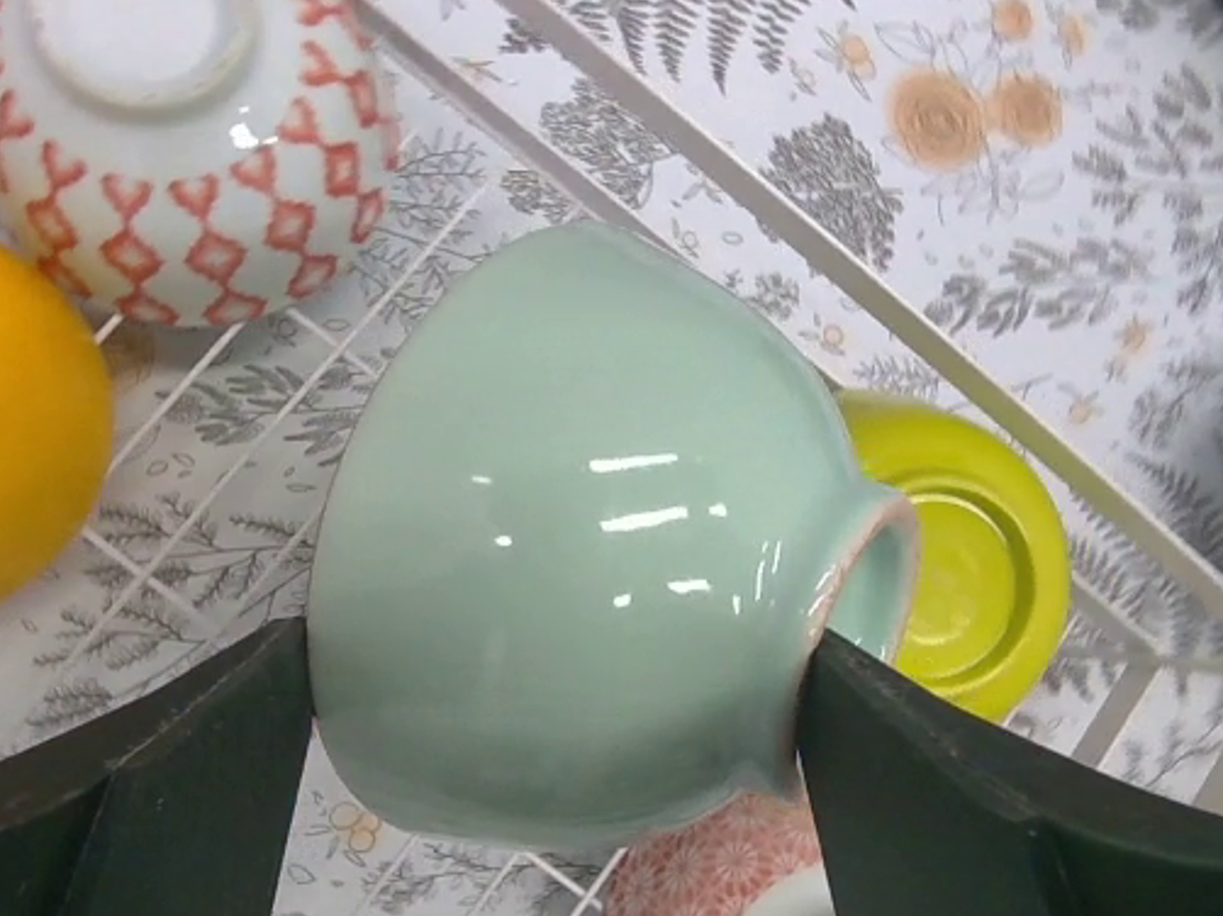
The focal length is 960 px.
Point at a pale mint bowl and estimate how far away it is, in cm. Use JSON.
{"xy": [581, 546], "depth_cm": 13.1}
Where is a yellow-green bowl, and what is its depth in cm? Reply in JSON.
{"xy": [973, 556], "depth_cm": 24.7}
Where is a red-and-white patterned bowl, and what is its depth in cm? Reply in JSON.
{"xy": [166, 96], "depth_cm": 21.8}
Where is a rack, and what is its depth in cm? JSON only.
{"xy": [1165, 537], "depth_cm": 25.2}
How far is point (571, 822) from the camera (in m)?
0.145
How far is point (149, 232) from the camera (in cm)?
23.3
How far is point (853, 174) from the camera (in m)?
0.361
